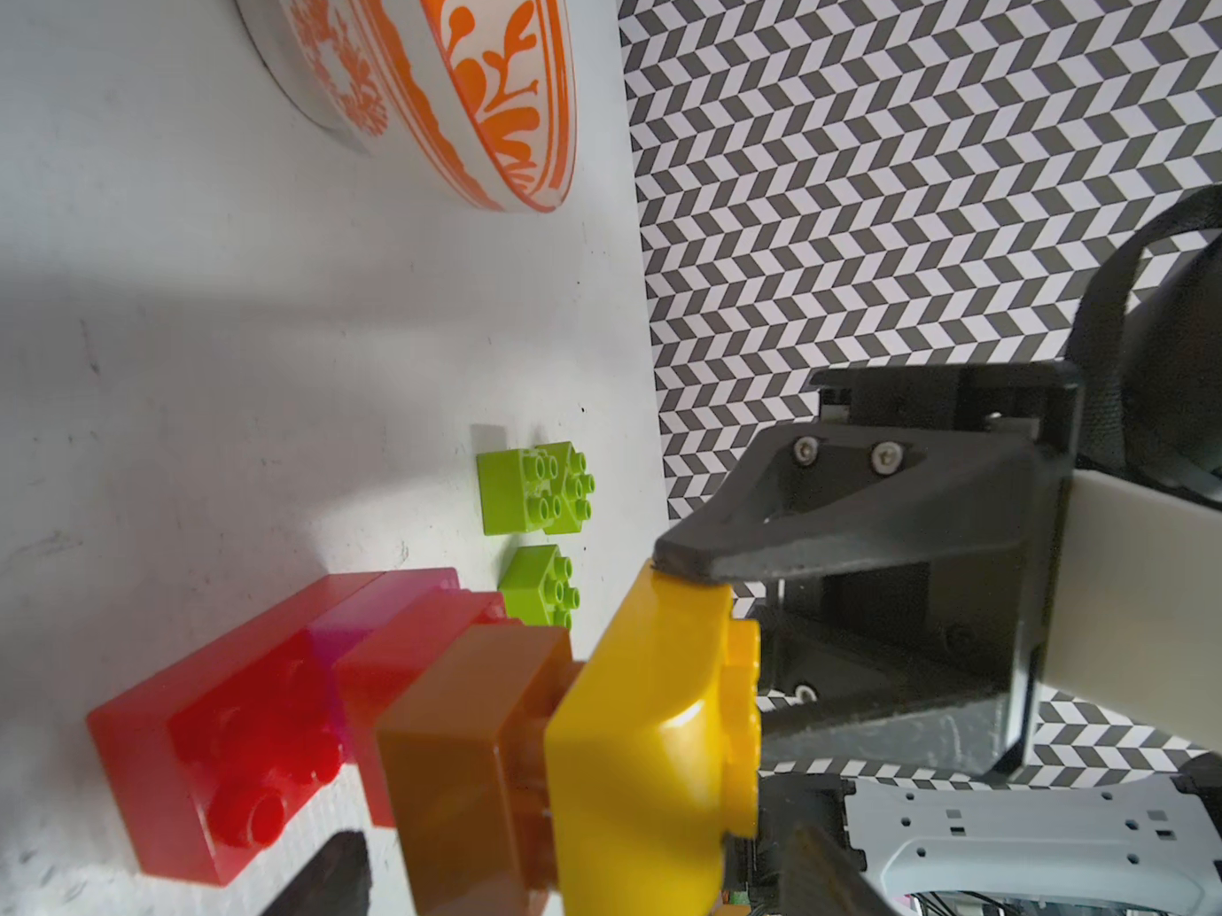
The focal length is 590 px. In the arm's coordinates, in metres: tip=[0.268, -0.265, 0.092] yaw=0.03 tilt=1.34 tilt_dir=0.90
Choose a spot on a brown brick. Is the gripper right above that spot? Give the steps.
Brown brick: at (464, 799)
Where the gripper would land: (550, 843)
Error right in the picture ~ -0.020 m
Error up in the picture ~ 0.008 m
Picture right, in the arm's axes = (cos(yaw), sin(yaw)) = (cos(0.03), sin(0.03)) = (1.000, 0.030)
Picture up, in the arm's axes = (-sin(yaw), cos(yaw)) = (-0.030, 1.000)
Move = error right * picture right + error up * picture up = -0.020 * (1.000, 0.030) + 0.008 * (-0.030, 1.000) = (-0.020, 0.007) m
Target = tip + move = (0.268, -0.265) + (-0.020, 0.007) = (0.248, -0.258) m
Distance to move = sqrt((-0.020)**2 + 0.007**2) = 0.021 m
Lined up (within 0.02 m)? 0.021 >= 0.02, so no
